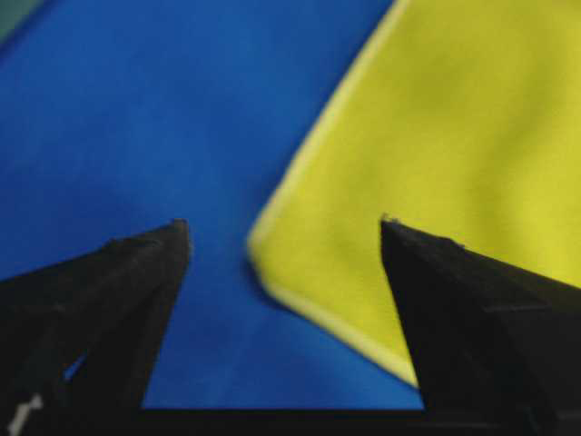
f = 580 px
> How much more depth does point <17, 190> have than point <130, 379>? Round it.
11 cm
> Let me know whether point <114, 250> is farther from the camera than 5.1 cm. Write 1 for yes and 0 for no.
1
> At what distance from the camera does point <392, 341> appear? Round it.
20 cm
> Compute the depth of point <527, 48> in camera coordinates. Round it.
25 cm
> Depth reading at point <525, 36>? Round it.
25 cm
